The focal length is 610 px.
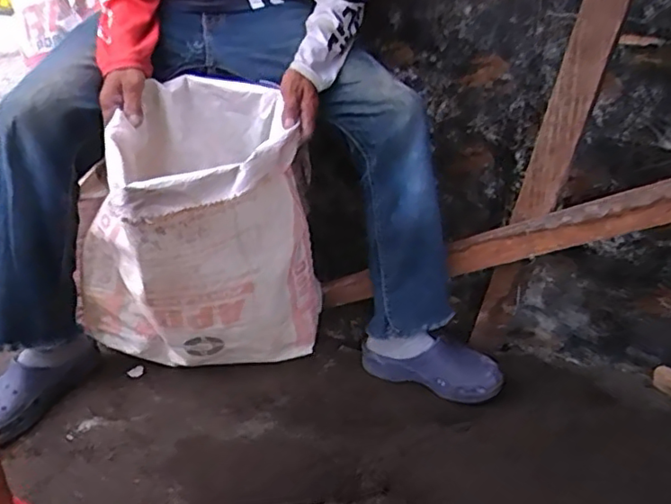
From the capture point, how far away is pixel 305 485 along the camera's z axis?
0.823 metres

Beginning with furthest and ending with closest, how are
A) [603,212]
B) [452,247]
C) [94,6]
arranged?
[94,6] > [452,247] > [603,212]

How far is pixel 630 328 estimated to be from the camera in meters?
1.100

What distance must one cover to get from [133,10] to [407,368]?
0.699 metres

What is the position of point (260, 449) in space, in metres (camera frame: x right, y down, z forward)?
(-0.110, 0.288, 0.892)

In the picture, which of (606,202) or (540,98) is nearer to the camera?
(606,202)

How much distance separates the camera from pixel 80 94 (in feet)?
2.909

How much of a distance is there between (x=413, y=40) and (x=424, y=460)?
780 mm

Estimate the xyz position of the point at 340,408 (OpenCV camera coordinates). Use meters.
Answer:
(0.008, 0.242, 0.947)

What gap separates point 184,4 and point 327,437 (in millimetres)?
720

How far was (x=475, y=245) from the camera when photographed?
1049 mm

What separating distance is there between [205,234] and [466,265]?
1.555ft

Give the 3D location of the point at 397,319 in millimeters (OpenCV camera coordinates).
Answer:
(103, 112, 1019)

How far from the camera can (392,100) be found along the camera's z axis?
35.34 inches

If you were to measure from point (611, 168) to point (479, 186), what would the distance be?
0.793 ft

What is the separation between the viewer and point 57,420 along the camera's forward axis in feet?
3.175

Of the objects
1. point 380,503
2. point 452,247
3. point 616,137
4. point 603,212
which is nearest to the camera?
point 380,503

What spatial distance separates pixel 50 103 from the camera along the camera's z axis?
2.785ft

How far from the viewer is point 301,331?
1.085 metres

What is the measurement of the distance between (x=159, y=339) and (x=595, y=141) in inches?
30.98

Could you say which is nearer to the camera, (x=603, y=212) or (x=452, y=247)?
(x=603, y=212)

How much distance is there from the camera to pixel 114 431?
942 mm

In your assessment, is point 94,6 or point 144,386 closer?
point 144,386
